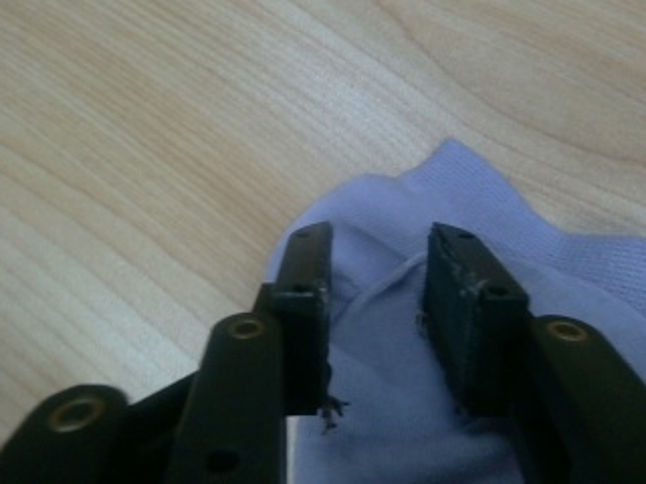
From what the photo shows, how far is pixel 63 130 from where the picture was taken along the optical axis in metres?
0.142

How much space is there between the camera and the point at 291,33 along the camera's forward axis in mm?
136

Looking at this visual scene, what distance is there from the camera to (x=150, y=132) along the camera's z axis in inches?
5.38

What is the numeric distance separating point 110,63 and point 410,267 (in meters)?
0.120

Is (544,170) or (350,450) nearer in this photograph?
(350,450)

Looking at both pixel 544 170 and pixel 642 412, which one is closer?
pixel 642 412

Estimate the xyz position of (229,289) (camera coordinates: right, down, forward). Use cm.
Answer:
(-2.6, 1.3, 12.2)

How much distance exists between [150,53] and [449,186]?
0.351 feet

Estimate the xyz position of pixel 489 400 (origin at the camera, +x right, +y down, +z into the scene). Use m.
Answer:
(0.029, 0.028, 0.076)

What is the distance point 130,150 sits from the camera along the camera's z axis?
0.137 m

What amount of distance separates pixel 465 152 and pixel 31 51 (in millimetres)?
148

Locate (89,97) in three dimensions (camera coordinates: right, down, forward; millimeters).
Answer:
(-75, -47, 143)

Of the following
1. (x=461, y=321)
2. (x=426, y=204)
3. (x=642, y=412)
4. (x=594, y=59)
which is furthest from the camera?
(x=594, y=59)

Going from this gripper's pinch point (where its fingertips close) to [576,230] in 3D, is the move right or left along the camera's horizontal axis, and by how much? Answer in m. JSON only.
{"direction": "right", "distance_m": 0.051}

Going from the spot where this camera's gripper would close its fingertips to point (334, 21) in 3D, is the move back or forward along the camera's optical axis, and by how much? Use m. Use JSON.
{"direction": "forward", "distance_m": 0.022}

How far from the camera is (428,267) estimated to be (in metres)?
0.094

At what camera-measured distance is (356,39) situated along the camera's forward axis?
0.132 meters

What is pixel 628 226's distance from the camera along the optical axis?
10.8cm

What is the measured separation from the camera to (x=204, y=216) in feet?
0.419

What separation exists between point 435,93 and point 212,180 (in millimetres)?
69

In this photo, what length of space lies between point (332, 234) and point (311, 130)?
1.71 inches

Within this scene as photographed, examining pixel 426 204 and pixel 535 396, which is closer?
pixel 535 396

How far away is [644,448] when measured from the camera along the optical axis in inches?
1.86

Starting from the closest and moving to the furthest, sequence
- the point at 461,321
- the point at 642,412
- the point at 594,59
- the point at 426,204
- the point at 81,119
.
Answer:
the point at 642,412
the point at 461,321
the point at 426,204
the point at 594,59
the point at 81,119

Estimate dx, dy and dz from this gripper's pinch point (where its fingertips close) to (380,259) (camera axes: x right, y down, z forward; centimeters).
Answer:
(0.1, -0.3, -1.4)

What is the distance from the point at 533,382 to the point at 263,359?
4.1 cm

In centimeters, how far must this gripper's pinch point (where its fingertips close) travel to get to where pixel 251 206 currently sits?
3.9
